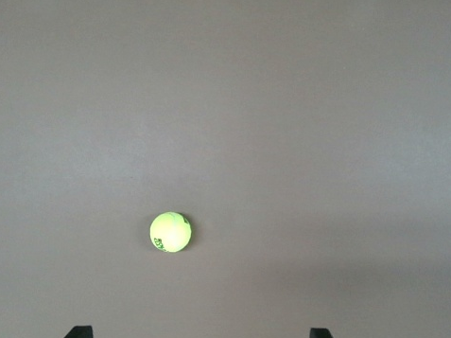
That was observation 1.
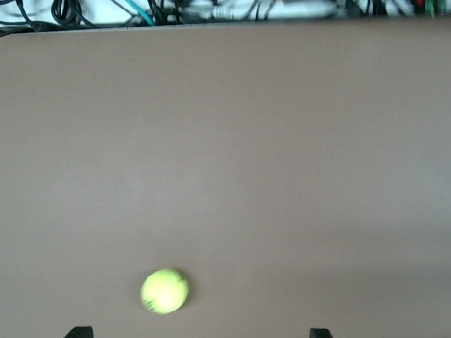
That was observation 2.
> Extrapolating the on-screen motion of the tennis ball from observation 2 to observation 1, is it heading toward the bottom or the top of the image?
the top
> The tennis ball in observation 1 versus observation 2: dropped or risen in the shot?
risen
